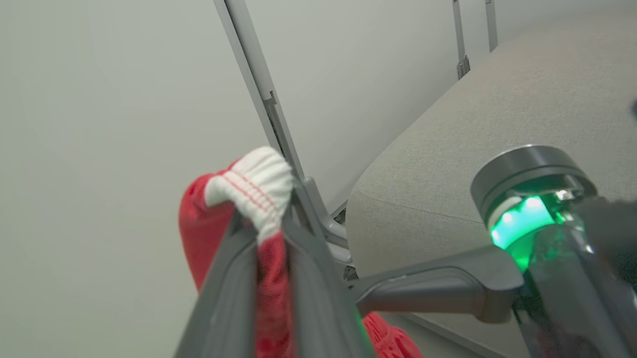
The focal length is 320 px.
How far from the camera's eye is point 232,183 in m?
0.08

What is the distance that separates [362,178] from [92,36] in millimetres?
532

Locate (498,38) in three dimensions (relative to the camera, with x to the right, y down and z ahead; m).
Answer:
(0.748, -0.586, 1.375)

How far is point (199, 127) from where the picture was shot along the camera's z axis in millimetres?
628

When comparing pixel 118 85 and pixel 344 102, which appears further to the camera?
pixel 344 102

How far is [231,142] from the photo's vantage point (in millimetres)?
692

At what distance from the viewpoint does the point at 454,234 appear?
46.3 centimetres

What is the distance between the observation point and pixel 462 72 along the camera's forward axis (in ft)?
4.91

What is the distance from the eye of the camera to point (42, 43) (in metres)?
0.41

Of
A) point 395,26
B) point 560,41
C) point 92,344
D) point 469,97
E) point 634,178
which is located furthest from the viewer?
point 395,26

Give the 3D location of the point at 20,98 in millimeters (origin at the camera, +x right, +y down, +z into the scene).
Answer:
(-434, -117, 405)

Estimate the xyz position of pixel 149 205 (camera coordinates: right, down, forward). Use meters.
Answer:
(-0.318, 0.050, 0.573)

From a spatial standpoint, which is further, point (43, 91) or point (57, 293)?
point (57, 293)

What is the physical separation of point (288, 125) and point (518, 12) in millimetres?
1082

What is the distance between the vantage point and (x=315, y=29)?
82.8 cm

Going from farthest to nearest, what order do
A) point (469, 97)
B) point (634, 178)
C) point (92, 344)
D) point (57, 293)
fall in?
point (469, 97), point (92, 344), point (57, 293), point (634, 178)

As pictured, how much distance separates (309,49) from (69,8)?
1.757ft

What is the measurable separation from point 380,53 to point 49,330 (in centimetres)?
109.4

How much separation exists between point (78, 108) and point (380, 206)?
0.52m

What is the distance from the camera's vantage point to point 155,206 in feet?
1.91

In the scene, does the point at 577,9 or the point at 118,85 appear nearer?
the point at 118,85

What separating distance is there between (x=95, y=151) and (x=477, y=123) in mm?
669

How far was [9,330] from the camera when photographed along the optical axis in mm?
431
